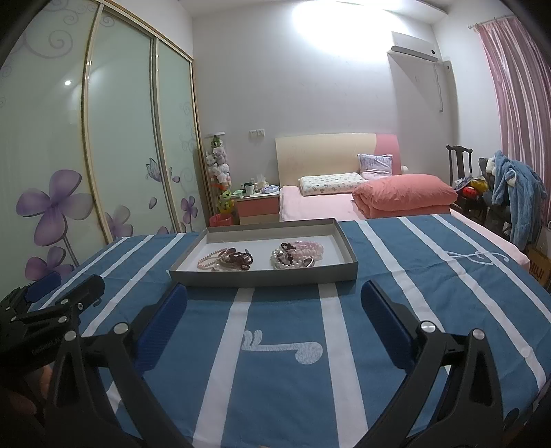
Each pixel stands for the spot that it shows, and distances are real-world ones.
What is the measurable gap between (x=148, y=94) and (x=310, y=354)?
1.922 metres

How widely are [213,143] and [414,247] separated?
7.176 ft

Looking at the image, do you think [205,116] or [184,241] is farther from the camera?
[205,116]

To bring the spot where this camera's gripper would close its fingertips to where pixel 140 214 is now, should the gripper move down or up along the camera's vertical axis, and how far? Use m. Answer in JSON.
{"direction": "up", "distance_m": 0.109}

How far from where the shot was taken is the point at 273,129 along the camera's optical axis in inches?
87.11

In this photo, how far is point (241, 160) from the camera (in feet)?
7.689

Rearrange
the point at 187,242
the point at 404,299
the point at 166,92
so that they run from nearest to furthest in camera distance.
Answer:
the point at 404,299 → the point at 187,242 → the point at 166,92

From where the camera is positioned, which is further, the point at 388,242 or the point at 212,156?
the point at 212,156

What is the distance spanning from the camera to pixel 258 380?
179 mm

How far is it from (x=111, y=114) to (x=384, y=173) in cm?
254.0

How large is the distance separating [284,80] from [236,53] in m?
0.703

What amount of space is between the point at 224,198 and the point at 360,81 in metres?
2.136

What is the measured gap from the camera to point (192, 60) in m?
1.864

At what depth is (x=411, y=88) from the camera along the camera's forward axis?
6.163 ft

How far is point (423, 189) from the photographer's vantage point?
1118 millimetres

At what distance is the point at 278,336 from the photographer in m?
0.237

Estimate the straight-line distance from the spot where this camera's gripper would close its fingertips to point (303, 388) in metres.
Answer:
0.135

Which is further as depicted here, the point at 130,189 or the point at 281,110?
the point at 281,110

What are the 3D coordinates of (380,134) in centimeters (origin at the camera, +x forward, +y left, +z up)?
(210.0, -123.9, 105.9)

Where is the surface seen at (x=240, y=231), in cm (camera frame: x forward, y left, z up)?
(52.2, 8.4, -1.5)

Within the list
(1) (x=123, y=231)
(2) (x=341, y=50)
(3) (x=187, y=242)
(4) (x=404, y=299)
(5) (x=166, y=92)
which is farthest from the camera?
(2) (x=341, y=50)

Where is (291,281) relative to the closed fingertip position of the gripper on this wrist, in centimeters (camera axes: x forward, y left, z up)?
(19.6, -2.5, -5.3)

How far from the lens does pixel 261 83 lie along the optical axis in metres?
2.025

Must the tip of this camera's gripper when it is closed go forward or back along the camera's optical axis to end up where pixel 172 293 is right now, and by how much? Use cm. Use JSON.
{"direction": "back", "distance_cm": 3.1}

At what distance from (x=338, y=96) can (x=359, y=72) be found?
1.542 ft

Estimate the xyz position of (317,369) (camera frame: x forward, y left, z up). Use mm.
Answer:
(183, -45, -154)

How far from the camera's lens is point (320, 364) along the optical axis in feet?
0.621
